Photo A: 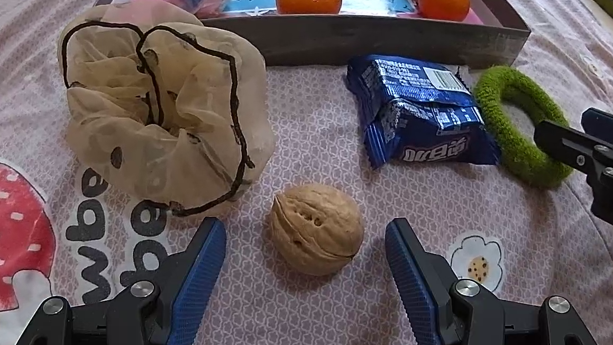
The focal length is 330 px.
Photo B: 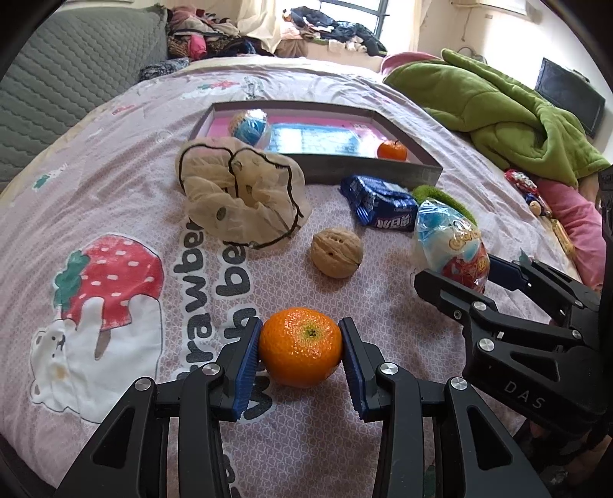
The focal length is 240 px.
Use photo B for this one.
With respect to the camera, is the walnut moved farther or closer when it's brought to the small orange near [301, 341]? closer
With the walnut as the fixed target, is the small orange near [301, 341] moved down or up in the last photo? up
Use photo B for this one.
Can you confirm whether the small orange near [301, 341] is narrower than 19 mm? no
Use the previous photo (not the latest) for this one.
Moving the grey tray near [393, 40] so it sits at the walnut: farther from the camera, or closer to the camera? closer
